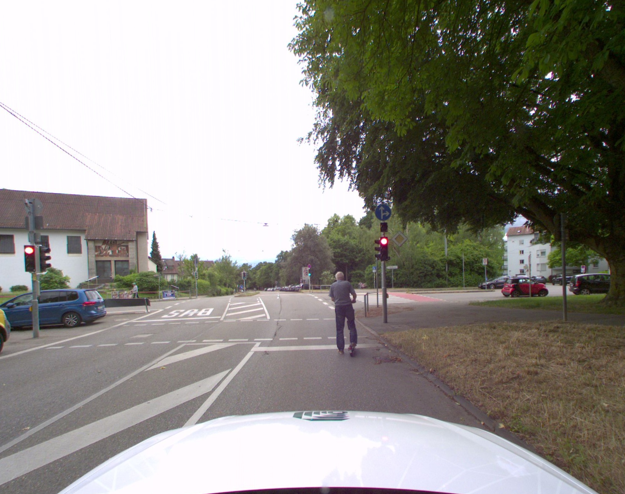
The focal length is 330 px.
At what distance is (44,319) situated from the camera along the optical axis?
13.4m

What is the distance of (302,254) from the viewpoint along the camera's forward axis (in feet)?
174

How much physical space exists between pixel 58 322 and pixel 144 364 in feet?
33.0

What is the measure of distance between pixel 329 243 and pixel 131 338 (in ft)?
177

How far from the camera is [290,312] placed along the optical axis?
16.7 m

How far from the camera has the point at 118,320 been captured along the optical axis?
15.8 meters

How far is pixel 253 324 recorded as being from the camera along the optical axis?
1256 cm

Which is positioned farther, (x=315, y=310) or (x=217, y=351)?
(x=315, y=310)

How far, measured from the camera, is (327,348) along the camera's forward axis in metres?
7.58

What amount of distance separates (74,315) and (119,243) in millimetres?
33286

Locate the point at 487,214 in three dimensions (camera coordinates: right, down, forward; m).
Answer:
(8.36, -1.48, 16.15)

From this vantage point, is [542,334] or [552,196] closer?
[542,334]

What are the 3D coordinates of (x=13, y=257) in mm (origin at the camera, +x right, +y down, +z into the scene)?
(-35129, 1389, 39886)

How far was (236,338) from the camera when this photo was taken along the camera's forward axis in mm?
9366

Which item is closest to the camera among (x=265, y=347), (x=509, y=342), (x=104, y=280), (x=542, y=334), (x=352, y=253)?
(x=509, y=342)

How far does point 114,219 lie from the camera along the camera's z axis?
46.0 m

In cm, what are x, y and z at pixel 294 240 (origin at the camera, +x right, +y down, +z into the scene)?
(-286, -81, 5426)

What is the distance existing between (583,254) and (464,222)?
220 inches

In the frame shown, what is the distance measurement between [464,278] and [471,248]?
13.9 ft

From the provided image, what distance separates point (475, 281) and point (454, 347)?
40278 mm

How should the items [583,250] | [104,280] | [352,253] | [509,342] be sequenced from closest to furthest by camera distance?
[509,342], [583,250], [104,280], [352,253]

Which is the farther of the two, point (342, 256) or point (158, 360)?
point (342, 256)

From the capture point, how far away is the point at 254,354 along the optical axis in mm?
7093
